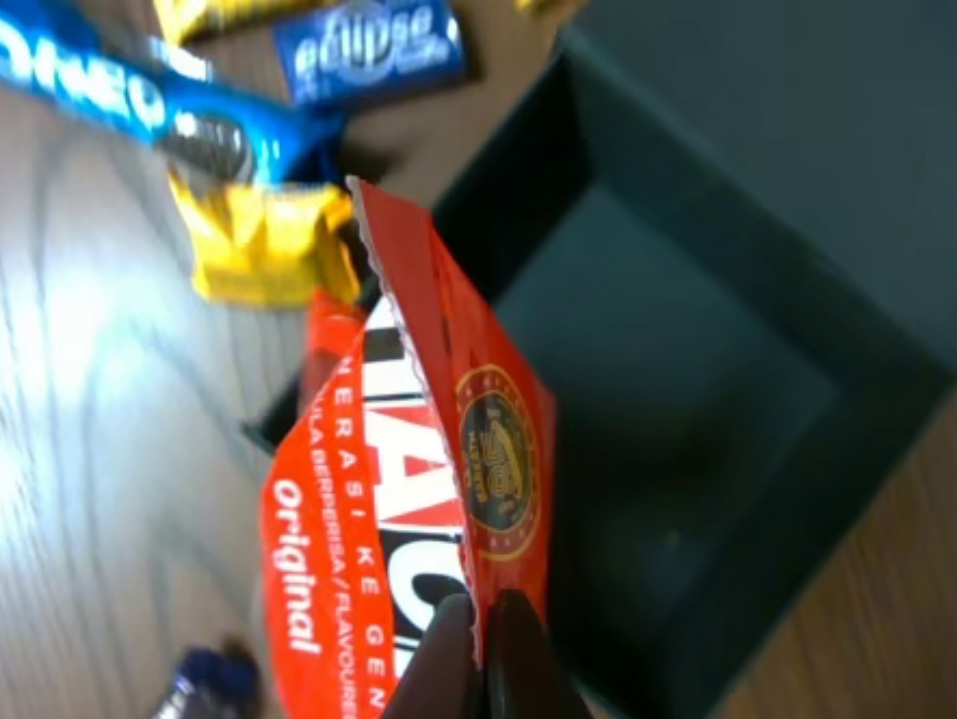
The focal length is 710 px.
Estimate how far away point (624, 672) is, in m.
0.312
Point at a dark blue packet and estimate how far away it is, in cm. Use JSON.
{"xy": [364, 50], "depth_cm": 31.0}
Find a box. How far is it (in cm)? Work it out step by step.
Pixel: (730, 213)
Edge pixels: (526, 96), (931, 411)
Apparent size = √((931 − 526)² + (411 − 96)²) = 513 px
True size ≈ 19.2 cm
Depth = focal length × true size ÷ apparent size = 710 × 19.2 ÷ 513 = 26.6 cm
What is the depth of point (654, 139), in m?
0.264
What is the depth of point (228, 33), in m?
0.320
